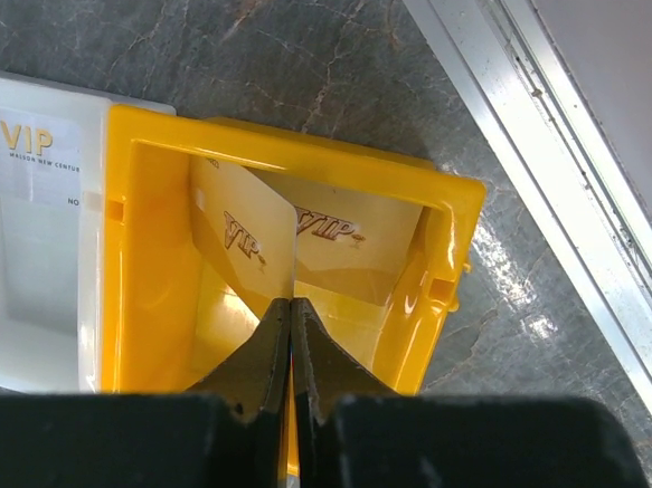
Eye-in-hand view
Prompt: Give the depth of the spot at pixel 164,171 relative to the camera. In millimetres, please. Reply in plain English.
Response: Along the camera's viewing axis, the spot at pixel 164,171 is 172 mm out.

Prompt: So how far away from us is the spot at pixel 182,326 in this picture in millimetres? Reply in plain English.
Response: The spot at pixel 182,326 sits 240 mm from the camera.

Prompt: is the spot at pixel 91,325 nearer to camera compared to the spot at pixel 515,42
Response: Yes

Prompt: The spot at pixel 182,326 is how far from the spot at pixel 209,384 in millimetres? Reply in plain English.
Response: The distance from the spot at pixel 209,384 to the spot at pixel 182,326 is 168 mm.

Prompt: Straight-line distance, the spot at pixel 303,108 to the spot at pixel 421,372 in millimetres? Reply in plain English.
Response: In the real scene, the spot at pixel 303,108 and the spot at pixel 421,372 are separated by 124 mm, point to point.

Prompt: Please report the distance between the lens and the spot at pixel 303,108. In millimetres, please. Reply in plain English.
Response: Looking through the camera, the spot at pixel 303,108 is about 217 mm away.

